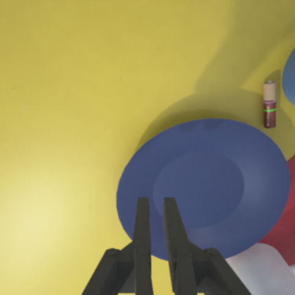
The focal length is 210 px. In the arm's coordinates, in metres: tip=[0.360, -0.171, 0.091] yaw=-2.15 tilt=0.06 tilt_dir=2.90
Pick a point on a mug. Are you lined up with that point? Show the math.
Mug: pixel (275, 272)
Going straight down, the gripper lands at: (151, 171)
Error right in the image ≈ 0.140 m
Error up in the image ≈ -0.114 m
Image right, in the arm's axes = (cos(yaw), sin(yaw)) = (cos(-2.15), sin(-2.15)) = (-0.547, -0.837)
Image up, in the arm's axes = (-sin(yaw), cos(yaw)) = (0.837, -0.547)
Move = error right · image right + error up · image up = 0.140 · (-0.547, -0.837) + (-0.114) · (0.837, -0.547) = (-0.172, -0.055) m
New position = tip + move = (0.360, -0.171) + (-0.172, -0.055) = (0.188, -0.226) m
Distance to move = √((-0.172)² + (-0.055)²) = 0.181 m
Lined up (within 0.02 m)? 0.181 ≥ 0.02, so no
